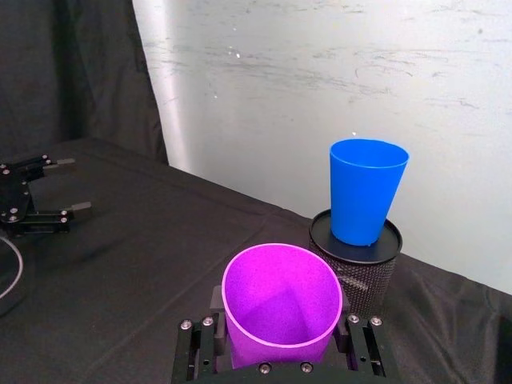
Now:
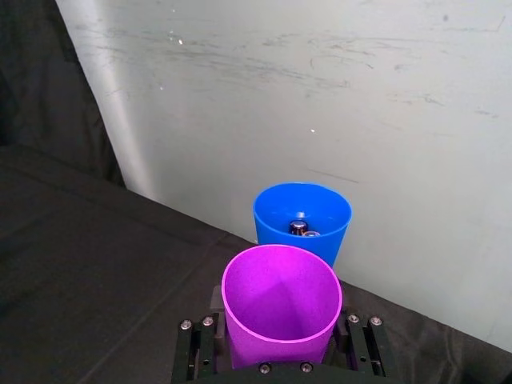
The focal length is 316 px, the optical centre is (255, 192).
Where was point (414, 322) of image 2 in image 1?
[454, 280]
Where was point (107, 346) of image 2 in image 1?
[189, 281]
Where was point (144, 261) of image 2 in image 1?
[212, 225]
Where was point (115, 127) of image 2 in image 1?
[169, 132]
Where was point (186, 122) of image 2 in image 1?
[236, 126]
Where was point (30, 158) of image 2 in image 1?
[105, 149]
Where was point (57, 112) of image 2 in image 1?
[125, 114]
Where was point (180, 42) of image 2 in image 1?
[237, 55]
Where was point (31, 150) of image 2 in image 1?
[105, 142]
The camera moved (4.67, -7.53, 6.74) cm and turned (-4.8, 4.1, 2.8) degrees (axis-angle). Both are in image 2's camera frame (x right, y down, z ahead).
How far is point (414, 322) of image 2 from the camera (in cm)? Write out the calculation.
Match in image 1: (454, 280)
Lens distortion: small
Without the rotation = (454, 280) rotated by (4.8, -4.1, -2.8) degrees = (424, 240)
Shift in y = 240 − 322 = -82 px
Pixels from centre = 240 − 192 = 48 px
Depth = (focal length × move down − pixels from centre × move ahead) / shift = (316 × (-7.53) − 48 × 6.74) / (-82) = (-2379.48 − 323.52) / (-82) = -2703 / (-82) = 33.0 cm
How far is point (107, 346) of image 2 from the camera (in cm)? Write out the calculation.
Match in image 1: (189, 281)
Lens distortion: small
Without the rotation = (189, 281) rotated by (4.8, -4.1, -2.8) degrees = (170, 258)
Shift in y = 258 − 346 = -88 px
Pixels from centre = 258 − 192 = 66 px
Depth = (focal length × move down − pixels from centre × move ahead) / shift = (316 × (-7.53) − 66 × 6.74) / (-88) = (-2379.48 − 444.84) / (-88) = -2824.32 / (-88) = 32.1 cm
